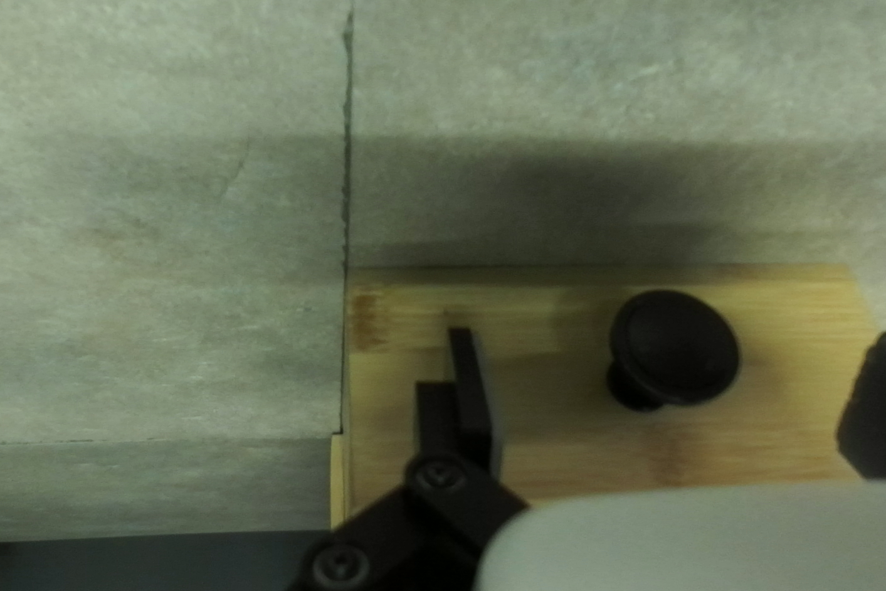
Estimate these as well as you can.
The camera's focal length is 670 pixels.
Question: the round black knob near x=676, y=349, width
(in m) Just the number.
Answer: 0.031

